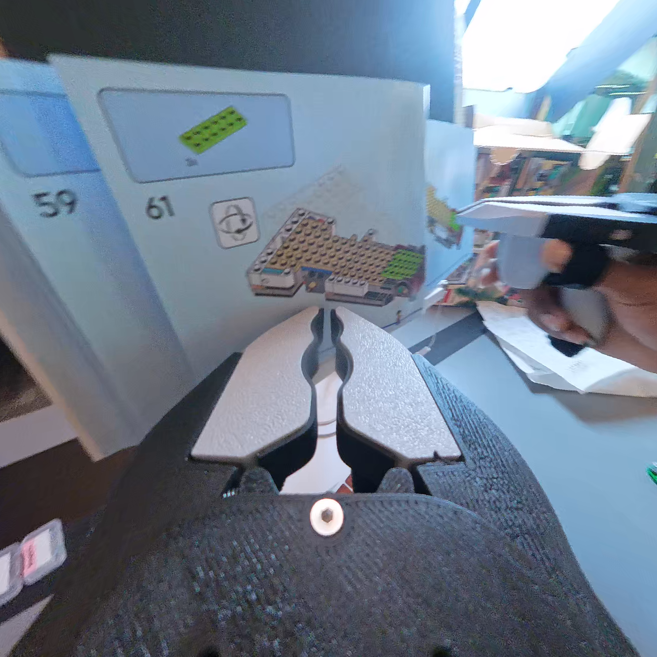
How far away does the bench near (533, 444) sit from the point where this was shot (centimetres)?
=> approx. 31.1 cm
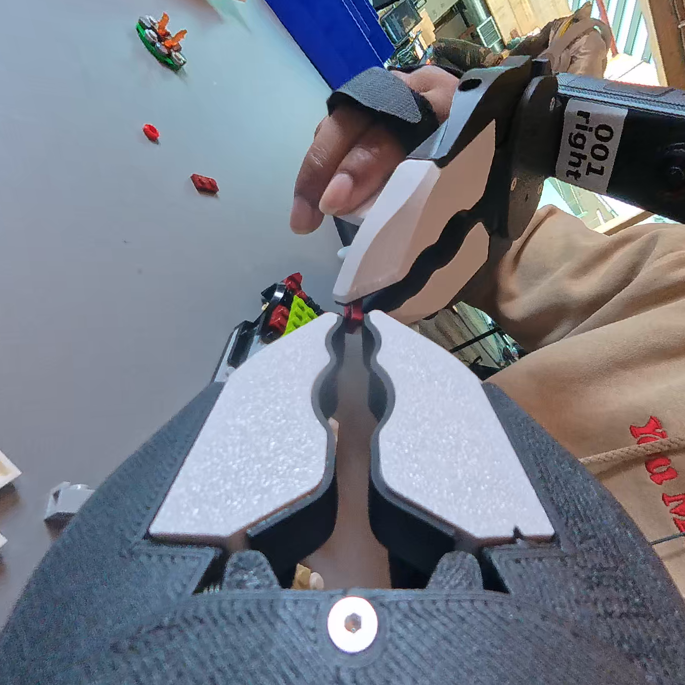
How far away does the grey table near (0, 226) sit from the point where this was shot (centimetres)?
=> approx. 14.2 cm
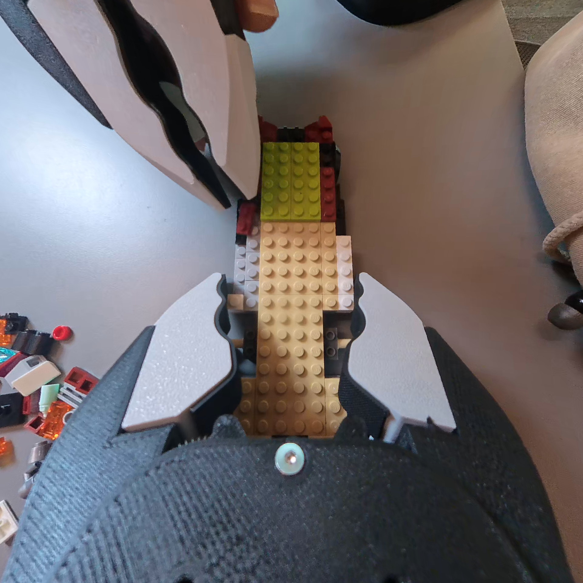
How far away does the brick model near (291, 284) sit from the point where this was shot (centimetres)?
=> approx. 12.4 cm
